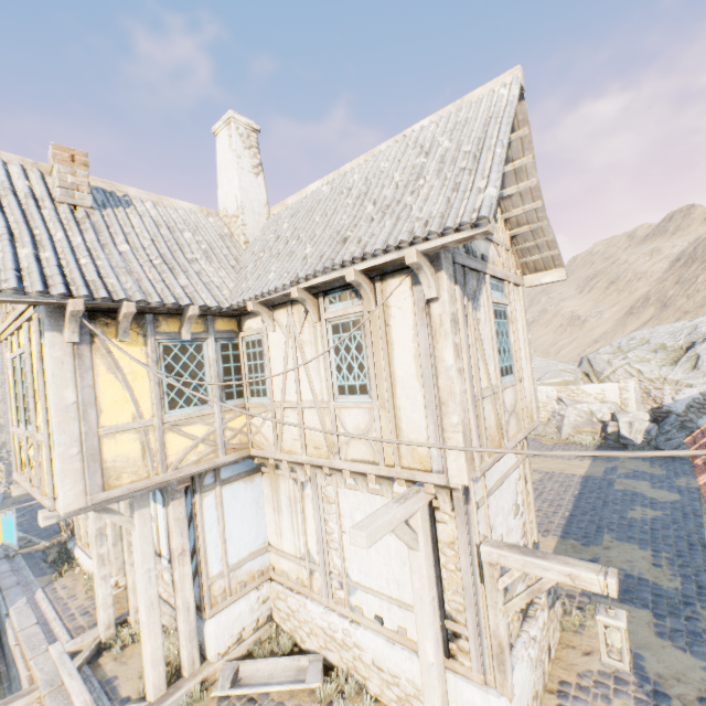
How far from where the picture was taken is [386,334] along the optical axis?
501 cm

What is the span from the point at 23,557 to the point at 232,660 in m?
10.8

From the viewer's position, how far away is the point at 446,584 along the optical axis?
528 centimetres

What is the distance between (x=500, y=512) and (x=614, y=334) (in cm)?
6670

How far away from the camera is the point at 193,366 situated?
6.55 m

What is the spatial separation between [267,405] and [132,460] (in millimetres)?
2323

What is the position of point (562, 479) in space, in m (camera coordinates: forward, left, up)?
(14.42, -8.54, -5.16)

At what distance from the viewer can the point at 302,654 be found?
702 centimetres

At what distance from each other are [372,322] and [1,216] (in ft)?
18.9

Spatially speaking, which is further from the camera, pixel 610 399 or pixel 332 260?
pixel 610 399

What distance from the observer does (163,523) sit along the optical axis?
7961 millimetres

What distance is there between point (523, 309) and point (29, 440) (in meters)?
9.59

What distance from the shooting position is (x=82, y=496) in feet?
16.9

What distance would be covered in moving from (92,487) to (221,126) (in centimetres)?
892

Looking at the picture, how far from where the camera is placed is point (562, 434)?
20156mm

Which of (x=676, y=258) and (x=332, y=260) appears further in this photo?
(x=676, y=258)

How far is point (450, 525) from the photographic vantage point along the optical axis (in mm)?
5184

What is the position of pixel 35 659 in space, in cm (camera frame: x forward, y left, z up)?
(745, 670, -646)

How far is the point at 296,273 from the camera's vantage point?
5.66m

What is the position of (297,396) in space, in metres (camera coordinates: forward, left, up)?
(6.25, 0.99, -0.77)

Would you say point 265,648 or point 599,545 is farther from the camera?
point 599,545

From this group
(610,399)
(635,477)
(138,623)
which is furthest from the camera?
(610,399)

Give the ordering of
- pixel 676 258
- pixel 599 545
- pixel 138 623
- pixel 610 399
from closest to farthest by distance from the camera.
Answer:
pixel 138 623 < pixel 599 545 < pixel 610 399 < pixel 676 258
